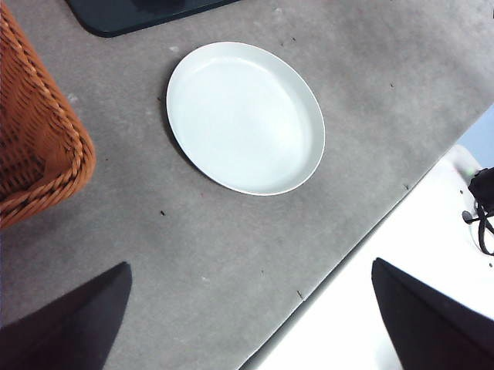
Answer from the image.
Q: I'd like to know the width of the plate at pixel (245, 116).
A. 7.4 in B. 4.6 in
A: A
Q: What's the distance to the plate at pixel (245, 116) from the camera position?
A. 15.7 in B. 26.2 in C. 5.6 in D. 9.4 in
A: A
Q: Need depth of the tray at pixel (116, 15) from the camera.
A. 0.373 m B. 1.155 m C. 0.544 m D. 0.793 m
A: A
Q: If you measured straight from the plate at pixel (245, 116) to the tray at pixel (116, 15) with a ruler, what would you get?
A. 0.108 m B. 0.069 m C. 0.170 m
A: C
